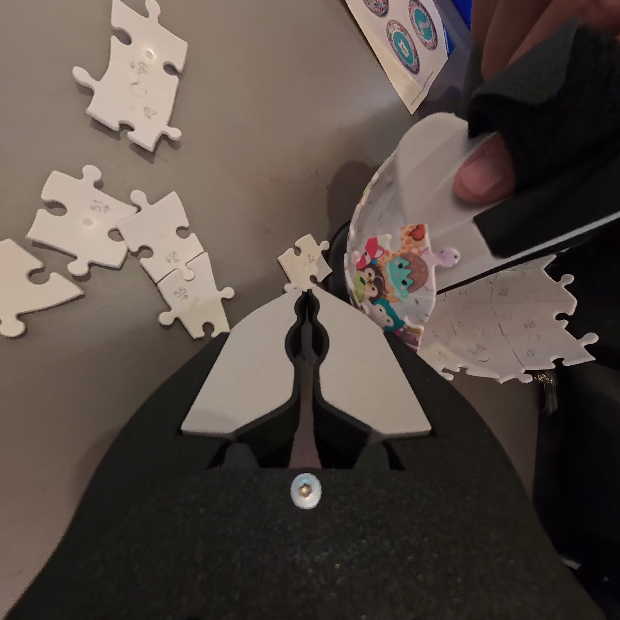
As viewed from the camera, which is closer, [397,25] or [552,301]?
[552,301]

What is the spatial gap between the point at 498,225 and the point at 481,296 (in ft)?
0.392

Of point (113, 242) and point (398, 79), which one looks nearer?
point (113, 242)

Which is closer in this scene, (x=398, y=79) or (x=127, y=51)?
(x=127, y=51)

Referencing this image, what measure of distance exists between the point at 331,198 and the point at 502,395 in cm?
27.2

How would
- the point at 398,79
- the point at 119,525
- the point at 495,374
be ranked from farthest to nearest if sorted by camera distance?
the point at 398,79
the point at 495,374
the point at 119,525

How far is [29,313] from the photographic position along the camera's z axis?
0.294 feet

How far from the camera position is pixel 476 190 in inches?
3.04

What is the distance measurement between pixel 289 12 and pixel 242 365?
8.69 inches

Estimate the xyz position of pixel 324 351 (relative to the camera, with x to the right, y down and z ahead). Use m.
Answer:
(0.005, 0.014, 0.090)

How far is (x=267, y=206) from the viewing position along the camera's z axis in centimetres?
14.4

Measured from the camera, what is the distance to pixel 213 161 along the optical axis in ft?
0.425

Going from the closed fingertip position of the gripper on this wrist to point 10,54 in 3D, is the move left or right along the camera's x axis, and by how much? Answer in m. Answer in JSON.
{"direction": "left", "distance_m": 0.105}

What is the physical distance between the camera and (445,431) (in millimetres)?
63

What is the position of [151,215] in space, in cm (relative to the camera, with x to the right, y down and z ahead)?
(-6.7, -4.0, 11.0)

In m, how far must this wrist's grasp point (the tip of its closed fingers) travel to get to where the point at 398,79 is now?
0.218

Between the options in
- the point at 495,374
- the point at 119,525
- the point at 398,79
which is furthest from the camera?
the point at 398,79

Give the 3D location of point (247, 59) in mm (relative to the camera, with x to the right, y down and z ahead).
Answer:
(-35, -139, 145)

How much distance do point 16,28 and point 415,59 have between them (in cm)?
28.2

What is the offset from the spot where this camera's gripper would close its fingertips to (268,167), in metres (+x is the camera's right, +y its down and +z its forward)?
(-0.022, -0.071, 0.003)

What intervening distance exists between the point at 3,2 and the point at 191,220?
91 millimetres

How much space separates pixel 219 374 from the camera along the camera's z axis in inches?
3.07

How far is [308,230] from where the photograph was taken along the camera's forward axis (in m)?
0.158

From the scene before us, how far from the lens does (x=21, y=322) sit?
0.289 ft

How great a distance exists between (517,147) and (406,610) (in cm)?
9.7

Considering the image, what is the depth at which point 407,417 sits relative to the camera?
66 mm

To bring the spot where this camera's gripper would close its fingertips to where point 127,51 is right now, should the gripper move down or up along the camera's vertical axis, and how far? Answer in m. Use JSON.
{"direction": "up", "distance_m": 0.100}
